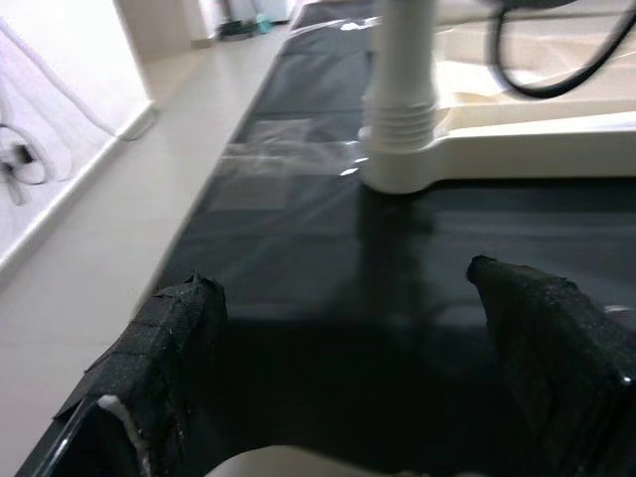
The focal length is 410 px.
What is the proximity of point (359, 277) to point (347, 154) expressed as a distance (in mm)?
145

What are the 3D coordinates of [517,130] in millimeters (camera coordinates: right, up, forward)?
(132, 71, 268)

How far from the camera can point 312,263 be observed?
248 mm

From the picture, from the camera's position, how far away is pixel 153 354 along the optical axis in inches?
2.62

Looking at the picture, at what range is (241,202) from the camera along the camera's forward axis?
30.0cm

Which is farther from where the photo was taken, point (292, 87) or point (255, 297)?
point (292, 87)

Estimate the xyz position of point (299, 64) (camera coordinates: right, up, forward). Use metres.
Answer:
(-0.028, 0.231, 0.537)

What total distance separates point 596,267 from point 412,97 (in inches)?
5.61

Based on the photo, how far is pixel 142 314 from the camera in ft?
0.250

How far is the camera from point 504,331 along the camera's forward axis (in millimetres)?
86

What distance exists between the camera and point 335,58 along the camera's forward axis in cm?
54.1

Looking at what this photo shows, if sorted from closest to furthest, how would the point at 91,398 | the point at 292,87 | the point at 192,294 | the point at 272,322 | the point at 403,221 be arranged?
1. the point at 91,398
2. the point at 192,294
3. the point at 272,322
4. the point at 403,221
5. the point at 292,87

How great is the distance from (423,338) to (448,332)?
0.013 m

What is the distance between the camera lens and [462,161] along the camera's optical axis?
0.937 feet

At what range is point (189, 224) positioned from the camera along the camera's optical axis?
282 millimetres

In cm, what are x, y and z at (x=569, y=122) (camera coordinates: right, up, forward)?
(16.7, 7.6, 26.6)

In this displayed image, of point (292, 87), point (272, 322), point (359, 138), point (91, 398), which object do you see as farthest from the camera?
point (292, 87)

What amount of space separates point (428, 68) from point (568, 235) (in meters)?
0.132

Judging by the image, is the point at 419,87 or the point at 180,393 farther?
the point at 419,87

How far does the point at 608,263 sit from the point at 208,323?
0.750 feet

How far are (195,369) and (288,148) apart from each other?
0.978 ft

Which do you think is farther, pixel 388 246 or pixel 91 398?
pixel 388 246

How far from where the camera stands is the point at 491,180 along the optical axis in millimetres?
292
